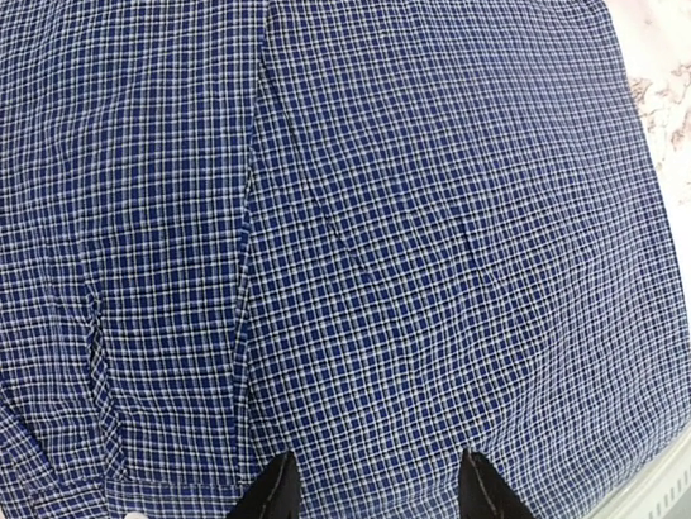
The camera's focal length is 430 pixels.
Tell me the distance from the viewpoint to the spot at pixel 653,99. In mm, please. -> It's roughly 257mm from the lens.
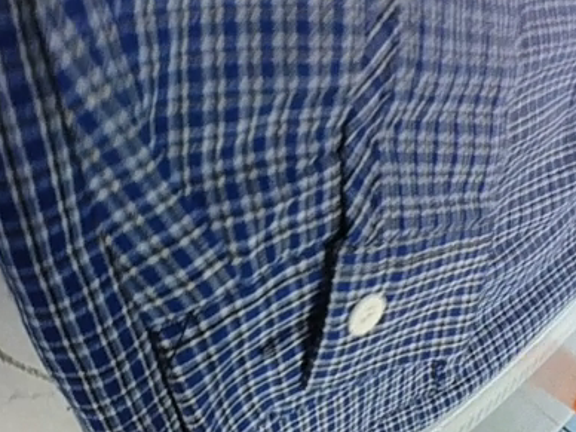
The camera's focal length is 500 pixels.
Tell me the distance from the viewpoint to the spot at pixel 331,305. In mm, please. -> It's roughly 124mm from the lens.
